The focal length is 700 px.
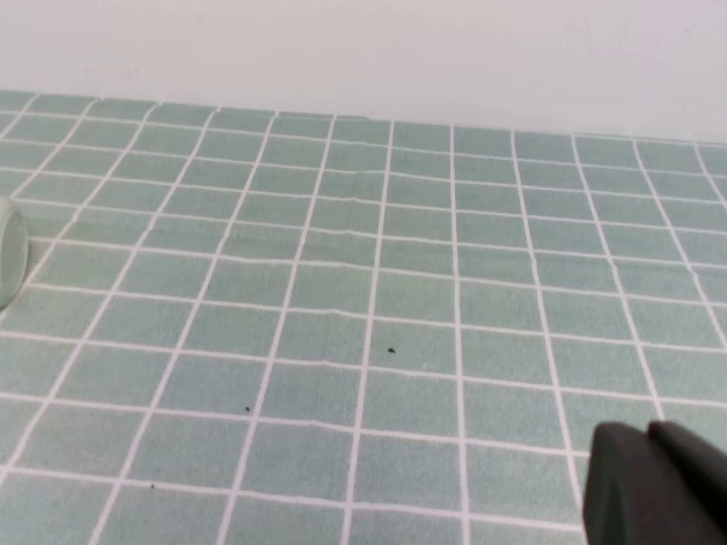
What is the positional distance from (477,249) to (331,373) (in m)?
0.145

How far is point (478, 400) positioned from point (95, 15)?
0.423m

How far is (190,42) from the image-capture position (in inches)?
21.96

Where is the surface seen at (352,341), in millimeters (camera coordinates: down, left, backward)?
(37, 6, -374)

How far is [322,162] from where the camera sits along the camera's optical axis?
1.723 feet

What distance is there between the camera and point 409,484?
304 millimetres

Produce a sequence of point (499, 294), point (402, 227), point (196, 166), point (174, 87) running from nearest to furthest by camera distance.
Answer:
1. point (499, 294)
2. point (402, 227)
3. point (196, 166)
4. point (174, 87)

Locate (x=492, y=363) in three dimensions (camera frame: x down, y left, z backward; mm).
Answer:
(48, -67, -366)

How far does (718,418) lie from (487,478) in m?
0.125

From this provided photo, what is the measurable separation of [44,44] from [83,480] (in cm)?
40.6

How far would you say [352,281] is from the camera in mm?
414

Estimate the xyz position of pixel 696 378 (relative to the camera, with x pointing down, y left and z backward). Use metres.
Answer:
(0.055, -0.172, -0.366)

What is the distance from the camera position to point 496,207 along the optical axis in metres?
0.489

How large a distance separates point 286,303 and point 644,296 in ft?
0.691

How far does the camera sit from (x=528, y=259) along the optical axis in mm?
442

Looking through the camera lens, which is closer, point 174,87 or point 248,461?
point 248,461

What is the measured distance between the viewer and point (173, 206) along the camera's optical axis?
1.535ft

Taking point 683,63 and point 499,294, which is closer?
point 499,294

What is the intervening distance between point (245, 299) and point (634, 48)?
1.165 ft

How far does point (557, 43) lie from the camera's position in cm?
53.8

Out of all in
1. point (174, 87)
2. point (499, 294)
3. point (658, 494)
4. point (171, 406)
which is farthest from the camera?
point (174, 87)

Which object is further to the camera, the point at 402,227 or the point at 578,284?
the point at 402,227

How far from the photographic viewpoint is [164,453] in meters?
0.310
